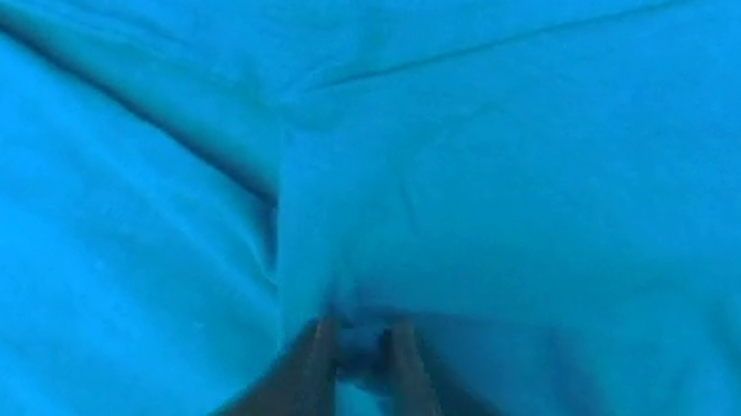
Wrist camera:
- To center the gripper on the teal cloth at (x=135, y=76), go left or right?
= left
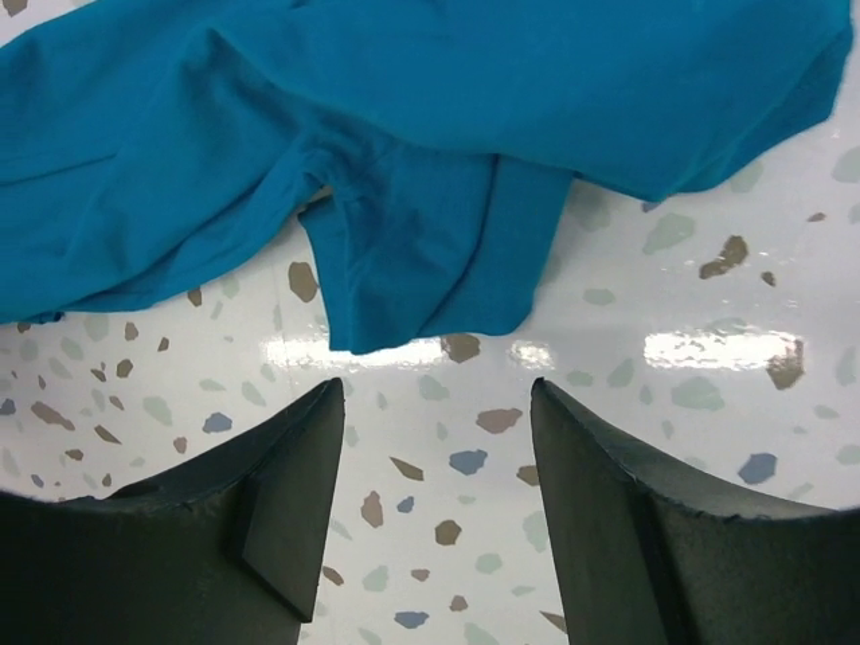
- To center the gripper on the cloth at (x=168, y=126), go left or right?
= left
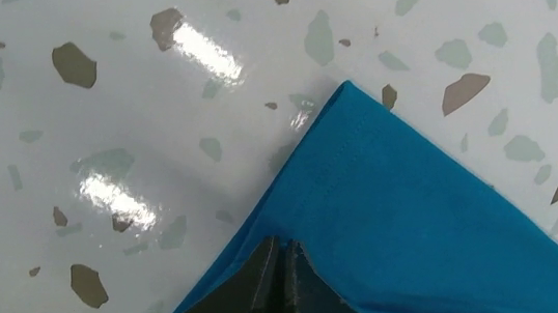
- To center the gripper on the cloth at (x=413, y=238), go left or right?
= right
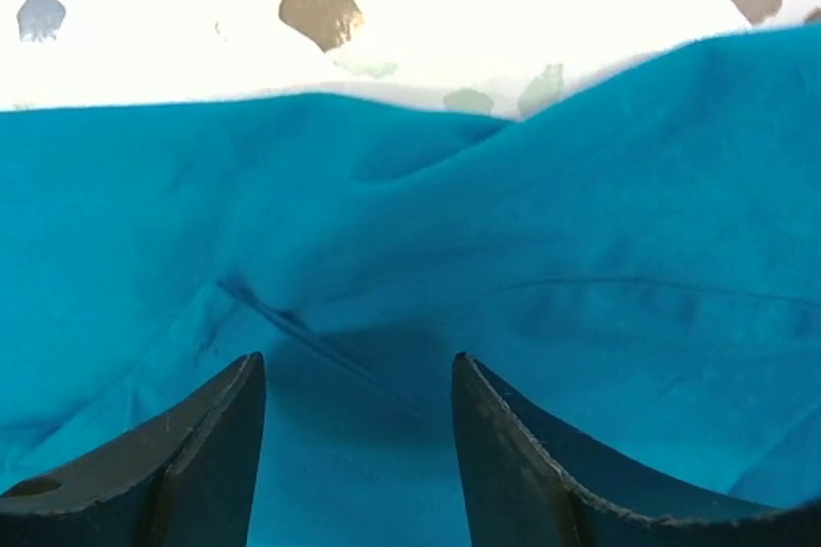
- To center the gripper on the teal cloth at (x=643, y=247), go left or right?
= right
